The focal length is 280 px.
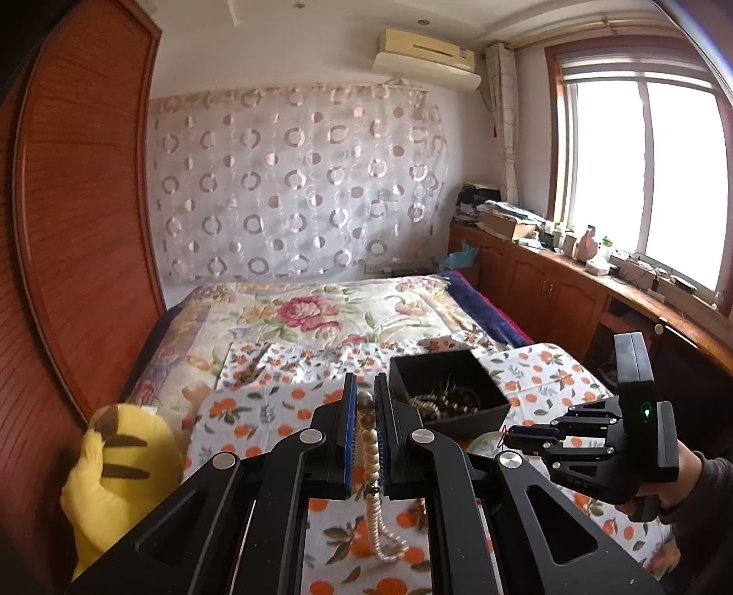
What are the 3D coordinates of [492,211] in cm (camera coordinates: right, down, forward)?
(90.8, -72.0, 179.7)

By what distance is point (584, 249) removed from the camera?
130.7cm

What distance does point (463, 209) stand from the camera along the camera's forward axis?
2204 mm

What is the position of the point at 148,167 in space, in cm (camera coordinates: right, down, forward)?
(-163.9, -108.6, 143.1)

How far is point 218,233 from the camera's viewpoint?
1.853 m

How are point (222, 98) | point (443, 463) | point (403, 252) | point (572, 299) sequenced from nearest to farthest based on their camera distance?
1. point (443, 463)
2. point (572, 299)
3. point (222, 98)
4. point (403, 252)

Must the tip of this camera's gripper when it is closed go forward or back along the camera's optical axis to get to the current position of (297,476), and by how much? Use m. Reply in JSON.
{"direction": "back", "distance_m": 0.071}

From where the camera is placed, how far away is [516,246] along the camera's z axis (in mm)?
1630

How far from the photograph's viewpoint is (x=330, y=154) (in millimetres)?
1835

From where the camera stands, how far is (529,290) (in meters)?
1.565

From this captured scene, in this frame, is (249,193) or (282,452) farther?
(249,193)

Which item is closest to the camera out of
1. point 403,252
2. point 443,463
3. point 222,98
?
point 443,463

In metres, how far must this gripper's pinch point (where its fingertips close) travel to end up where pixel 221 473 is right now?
0.083

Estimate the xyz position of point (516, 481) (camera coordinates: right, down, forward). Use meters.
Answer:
(0.037, 0.042, 0.053)

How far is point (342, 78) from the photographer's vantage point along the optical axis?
1.577 metres

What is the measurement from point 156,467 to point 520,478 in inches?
21.82

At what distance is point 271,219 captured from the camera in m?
1.932

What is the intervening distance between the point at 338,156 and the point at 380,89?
666 millimetres

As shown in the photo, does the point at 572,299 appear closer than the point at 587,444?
No

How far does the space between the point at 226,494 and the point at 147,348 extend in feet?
3.735

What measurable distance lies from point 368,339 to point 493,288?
130.2 cm

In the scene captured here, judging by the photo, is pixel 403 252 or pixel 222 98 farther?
pixel 403 252

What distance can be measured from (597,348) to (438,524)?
1.714 meters

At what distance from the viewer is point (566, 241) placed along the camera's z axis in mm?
1493

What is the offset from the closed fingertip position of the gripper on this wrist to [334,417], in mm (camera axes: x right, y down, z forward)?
(-10, 1, -40)

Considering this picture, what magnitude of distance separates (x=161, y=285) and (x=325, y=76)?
1.824 meters

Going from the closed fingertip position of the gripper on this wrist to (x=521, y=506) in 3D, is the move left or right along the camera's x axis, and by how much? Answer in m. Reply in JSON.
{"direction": "right", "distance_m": 0.035}
